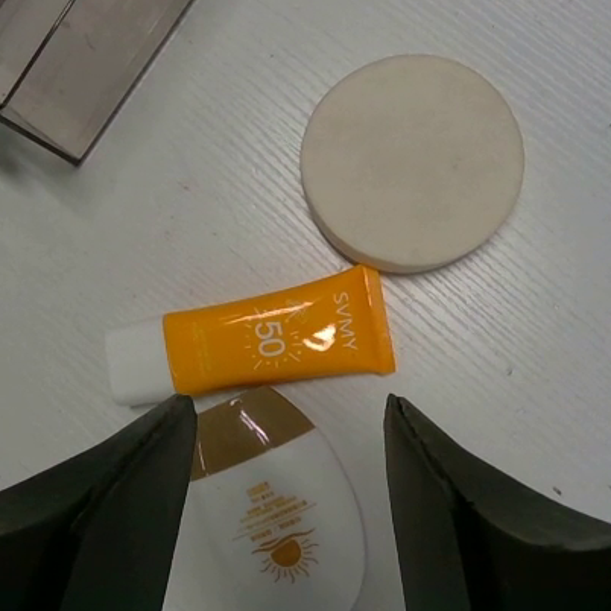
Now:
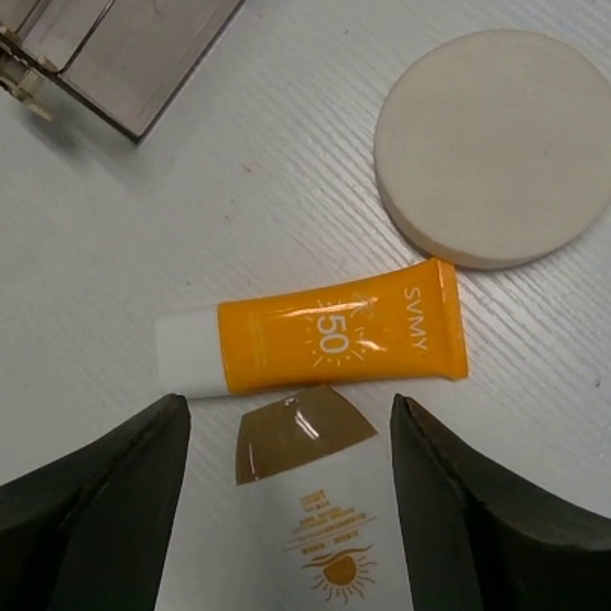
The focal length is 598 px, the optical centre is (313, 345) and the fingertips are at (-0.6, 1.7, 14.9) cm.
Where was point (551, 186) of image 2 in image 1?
[460, 197]
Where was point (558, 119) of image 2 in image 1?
[464, 136]
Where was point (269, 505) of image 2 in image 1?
[219, 498]
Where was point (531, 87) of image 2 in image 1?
[439, 107]
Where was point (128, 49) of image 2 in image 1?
[65, 75]
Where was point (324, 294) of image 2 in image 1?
[261, 301]
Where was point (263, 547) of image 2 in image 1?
[215, 537]
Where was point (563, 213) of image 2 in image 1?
[471, 221]
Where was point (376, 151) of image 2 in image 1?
[302, 167]
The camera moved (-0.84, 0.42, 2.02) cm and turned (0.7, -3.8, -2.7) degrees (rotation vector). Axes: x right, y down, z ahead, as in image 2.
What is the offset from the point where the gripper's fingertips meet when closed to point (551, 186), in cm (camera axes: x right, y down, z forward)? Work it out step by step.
In image 1: (460, 197)
Lens distortion: small
Corrected for the turn = (460, 197) rotated by (-0.7, 3.8, 2.7) degrees = (509, 210)
Disparity in x = 509 - 551 = -42 px
Pixels from centre = 509 - 313 = 196 px
Depth = (focal length × move right - pixels from centre × move ahead) / disparity = (598 × (-0.84) - 196 × 2.02) / (-42) = (-502.32 - 395.92) / (-42) = -898.24 / (-42) = 21.4 cm
Right of the camera = (x - centre x) × depth / focal length = (551 - 313) × 21.4 / 598 = 8.5 cm
Down from the camera = (y - centre y) × depth / focal length = (186 - 345) × 21.4 / 598 = -5.7 cm
Offset = (right, down, depth) - fingertips = (8.5, -5.7, 21.4) - (-0.6, 1.7, 14.9) = (9.1, -7.4, 6.5) cm
Between the fingers? no
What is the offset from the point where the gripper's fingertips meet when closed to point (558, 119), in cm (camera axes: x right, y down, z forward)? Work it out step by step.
In image 1: (464, 136)
Lens distortion: small
Corrected for the turn = (464, 136) rotated by (-0.7, 3.8, 2.7) degrees = (516, 149)
Disparity in x = 516 - 558 = -42 px
Pixels from centre = 516 - 313 = 203 px
Depth = (focal length × move right - pixels from centre × move ahead) / disparity = (598 × (-0.84) - 203 × 2.02) / (-42) = (-502.32 - 410.06) / (-42) = -912.38 / (-42) = 21.7 cm
Right of the camera = (x - centre x) × depth / focal length = (558 - 313) × 21.7 / 598 = 8.9 cm
Down from the camera = (y - centre y) × depth / focal length = (119 - 345) × 21.7 / 598 = -8.2 cm
Offset = (right, down, depth) - fingertips = (8.9, -8.2, 21.7) - (-0.6, 1.7, 14.9) = (9.5, -9.9, 6.8) cm
Between the fingers? no
